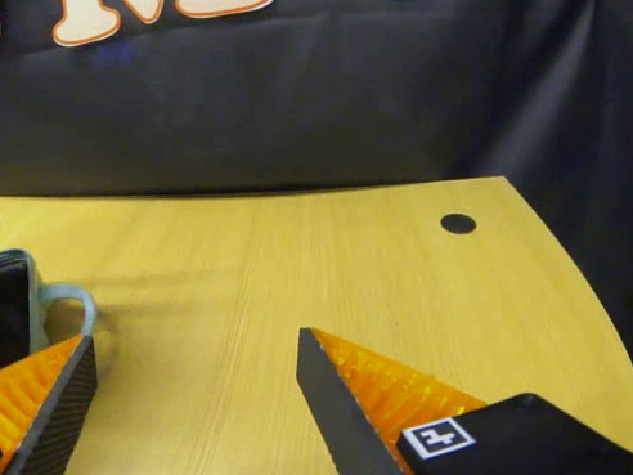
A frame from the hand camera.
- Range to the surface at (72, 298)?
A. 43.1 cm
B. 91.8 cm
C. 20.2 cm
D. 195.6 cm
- A.
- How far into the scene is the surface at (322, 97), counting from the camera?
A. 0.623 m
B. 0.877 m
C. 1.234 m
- A.
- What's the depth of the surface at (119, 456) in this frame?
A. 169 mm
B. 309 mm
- B.
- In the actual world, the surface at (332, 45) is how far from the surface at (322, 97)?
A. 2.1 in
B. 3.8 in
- B.
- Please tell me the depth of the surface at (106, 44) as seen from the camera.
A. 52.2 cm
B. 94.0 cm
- A.
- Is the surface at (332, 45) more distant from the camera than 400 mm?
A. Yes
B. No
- A.
